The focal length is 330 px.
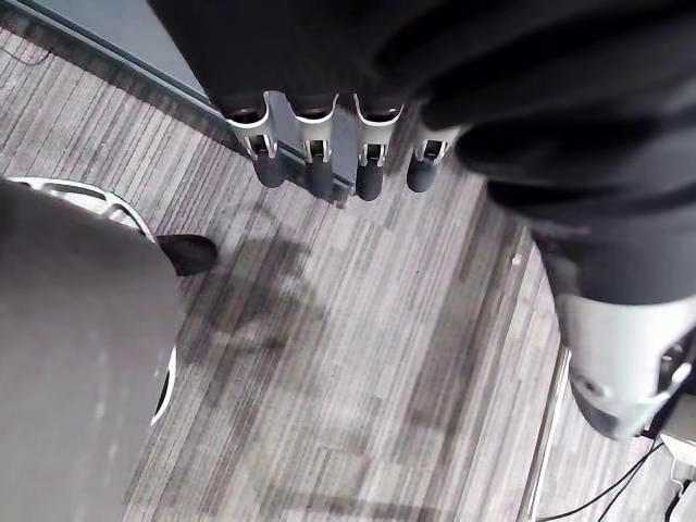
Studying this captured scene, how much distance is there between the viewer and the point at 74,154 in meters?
0.493

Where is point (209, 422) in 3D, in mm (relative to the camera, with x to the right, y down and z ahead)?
(-257, 261, 572)

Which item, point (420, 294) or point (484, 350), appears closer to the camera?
point (420, 294)

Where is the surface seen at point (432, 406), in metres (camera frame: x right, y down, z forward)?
(0.168, 0.310, 0.763)

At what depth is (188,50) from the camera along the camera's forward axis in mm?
74

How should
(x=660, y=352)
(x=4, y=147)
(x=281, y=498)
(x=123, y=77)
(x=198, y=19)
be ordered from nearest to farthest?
1. (x=198, y=19)
2. (x=660, y=352)
3. (x=4, y=147)
4. (x=123, y=77)
5. (x=281, y=498)

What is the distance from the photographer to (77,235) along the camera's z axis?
0.396ft

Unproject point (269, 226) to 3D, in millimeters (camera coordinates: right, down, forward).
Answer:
(-165, -81, 612)

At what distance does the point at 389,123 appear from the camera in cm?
12.9

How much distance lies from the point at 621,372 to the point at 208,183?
0.605 meters

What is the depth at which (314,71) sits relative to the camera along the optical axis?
0.074 metres

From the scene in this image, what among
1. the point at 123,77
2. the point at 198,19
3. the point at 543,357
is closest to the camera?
the point at 198,19

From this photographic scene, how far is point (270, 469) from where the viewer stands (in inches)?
24.17

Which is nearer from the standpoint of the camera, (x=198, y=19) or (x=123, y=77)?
(x=198, y=19)

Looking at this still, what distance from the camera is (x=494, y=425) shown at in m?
0.843

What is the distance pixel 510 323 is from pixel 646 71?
90.9 cm

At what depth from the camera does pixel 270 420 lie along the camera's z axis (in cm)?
61.4

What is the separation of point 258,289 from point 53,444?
0.506 meters

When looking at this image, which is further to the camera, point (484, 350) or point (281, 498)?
point (484, 350)

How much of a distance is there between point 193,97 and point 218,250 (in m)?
0.241

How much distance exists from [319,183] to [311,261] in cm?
49.1

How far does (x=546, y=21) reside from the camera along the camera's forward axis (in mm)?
48

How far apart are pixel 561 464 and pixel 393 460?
586mm
